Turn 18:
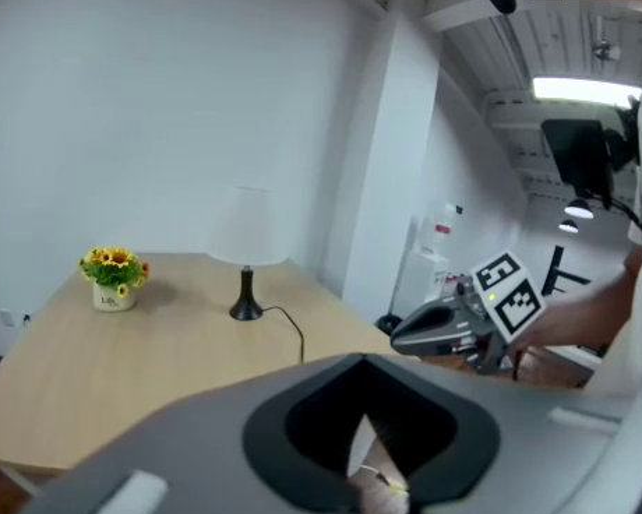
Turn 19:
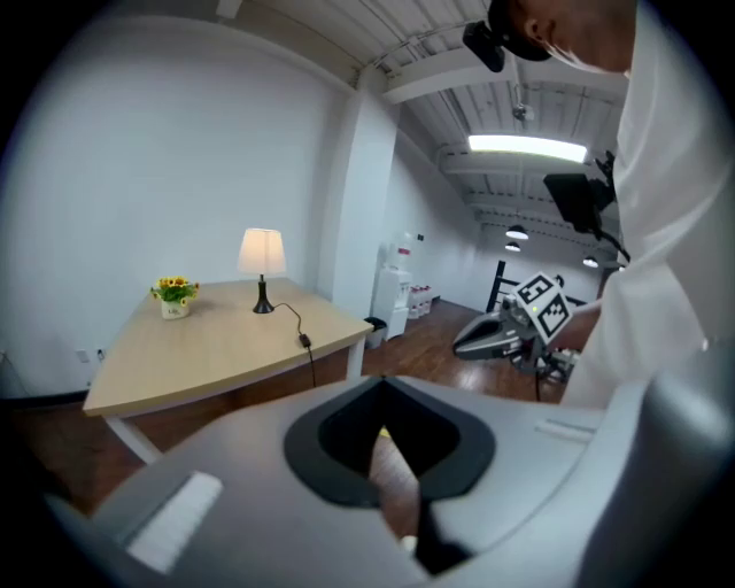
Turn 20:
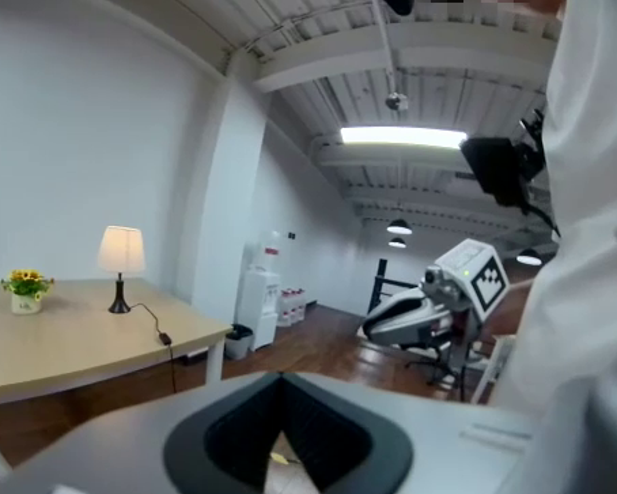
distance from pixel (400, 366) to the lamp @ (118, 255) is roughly 2774 millimeters
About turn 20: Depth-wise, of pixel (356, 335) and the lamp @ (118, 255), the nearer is the lamp @ (118, 255).
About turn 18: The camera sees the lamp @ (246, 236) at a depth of 468 millimeters.
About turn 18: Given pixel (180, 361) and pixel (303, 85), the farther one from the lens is pixel (303, 85).
